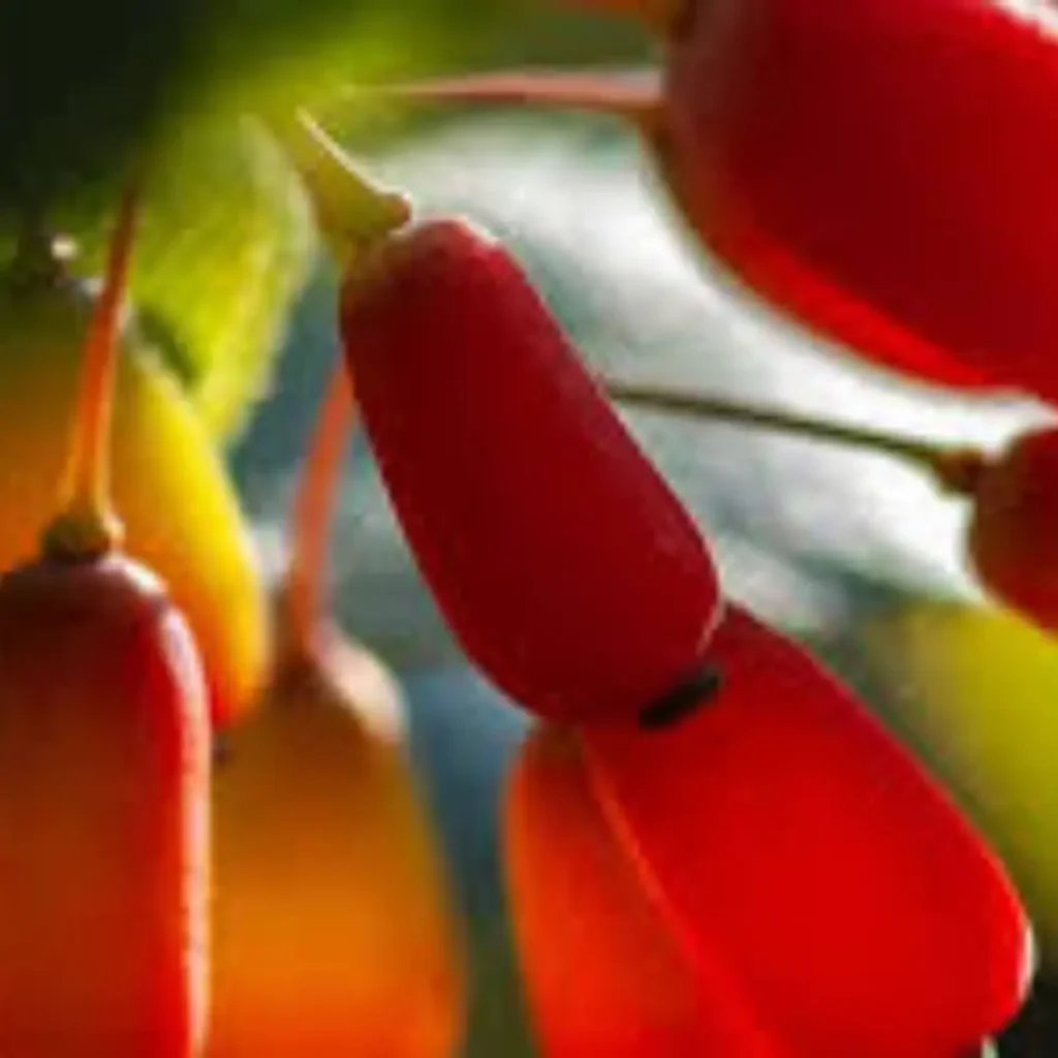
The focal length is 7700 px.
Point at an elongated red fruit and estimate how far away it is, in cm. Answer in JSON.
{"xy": [520, 483], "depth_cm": 14.8}
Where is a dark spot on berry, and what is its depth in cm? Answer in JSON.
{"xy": [682, 699], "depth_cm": 15.0}
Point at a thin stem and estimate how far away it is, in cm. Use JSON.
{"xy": [821, 430], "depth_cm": 16.6}
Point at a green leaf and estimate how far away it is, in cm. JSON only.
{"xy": [216, 261], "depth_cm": 17.0}
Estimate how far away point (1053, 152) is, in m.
0.149
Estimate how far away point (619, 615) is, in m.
0.148
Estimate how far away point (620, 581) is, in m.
0.148
